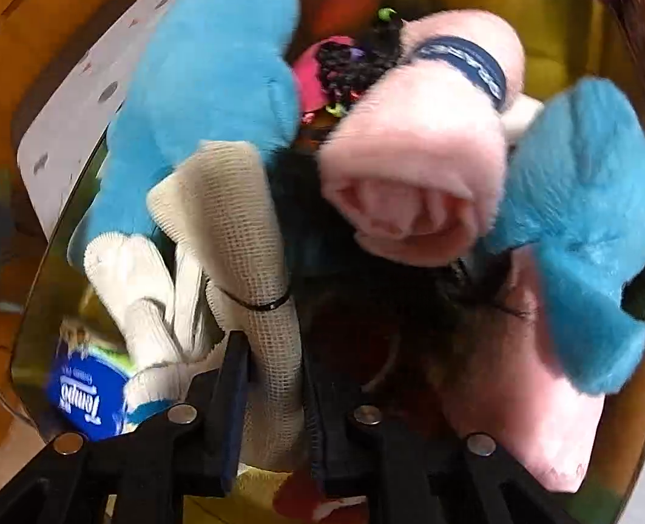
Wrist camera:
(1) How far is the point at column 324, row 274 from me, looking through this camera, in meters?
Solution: 0.13m
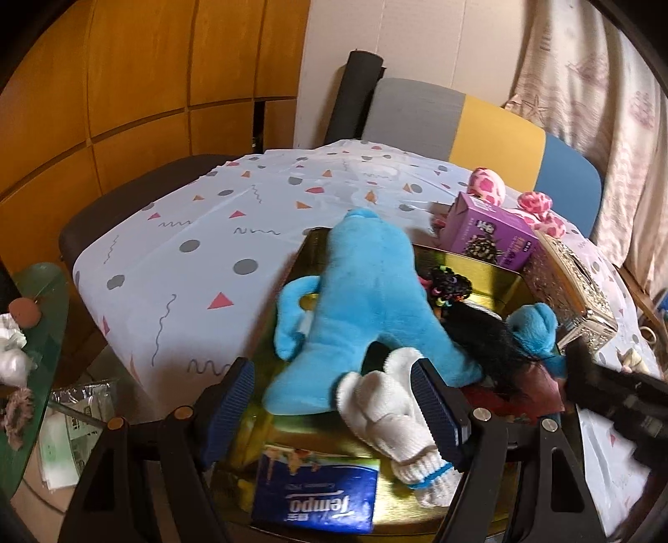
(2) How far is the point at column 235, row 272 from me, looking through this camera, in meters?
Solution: 0.29m
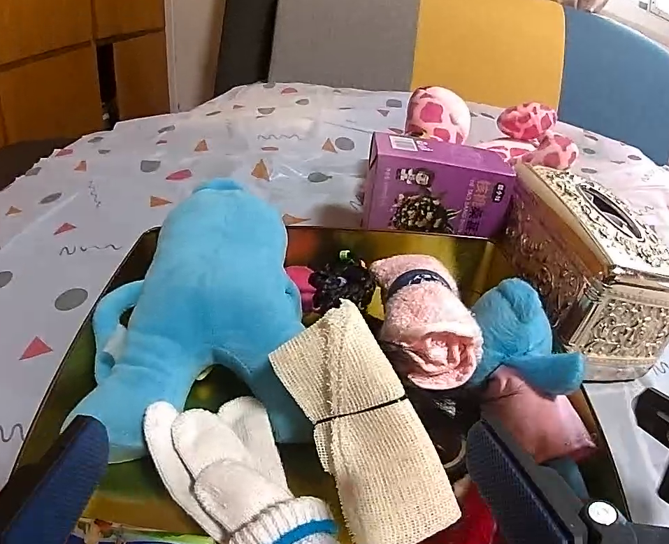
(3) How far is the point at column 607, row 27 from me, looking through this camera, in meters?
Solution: 0.81m
